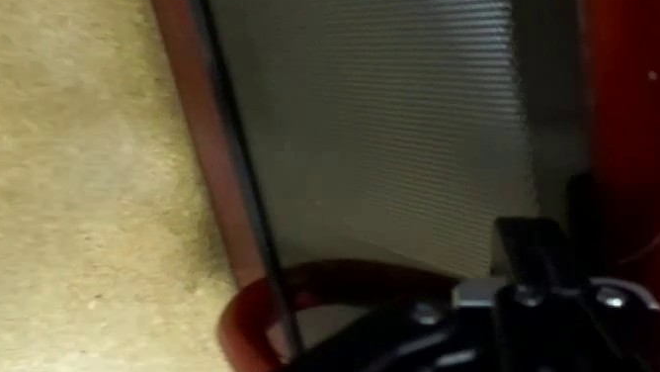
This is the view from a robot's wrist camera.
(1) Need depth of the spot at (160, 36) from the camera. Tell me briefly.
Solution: The camera is 36.9 cm from the spot at (160, 36).
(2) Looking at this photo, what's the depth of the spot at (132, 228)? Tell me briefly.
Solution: The spot at (132, 228) sits about 37.6 cm away.
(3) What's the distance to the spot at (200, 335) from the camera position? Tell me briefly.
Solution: Estimated at 40.5 cm.
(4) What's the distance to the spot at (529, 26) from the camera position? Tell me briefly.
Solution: Its depth is about 16.4 cm.
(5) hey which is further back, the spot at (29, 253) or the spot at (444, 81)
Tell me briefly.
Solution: That would be the spot at (29, 253).
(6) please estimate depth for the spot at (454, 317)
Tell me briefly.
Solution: That's 12.1 cm.
